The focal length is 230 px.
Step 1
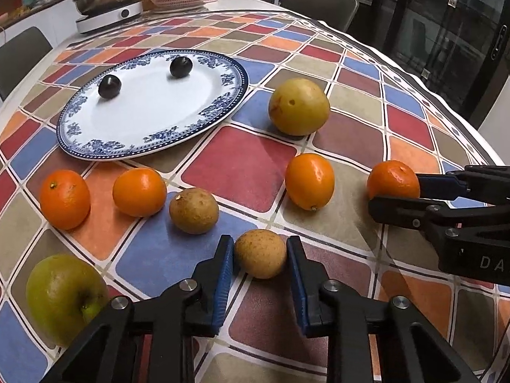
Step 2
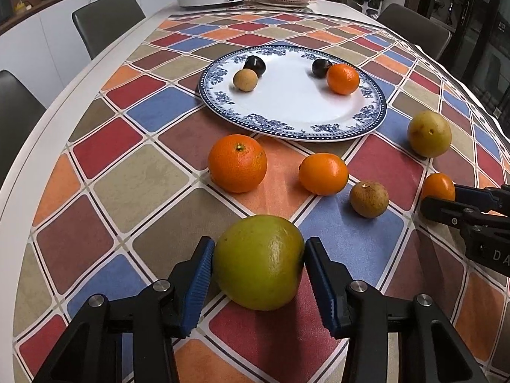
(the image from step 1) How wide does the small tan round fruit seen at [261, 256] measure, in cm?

2.5

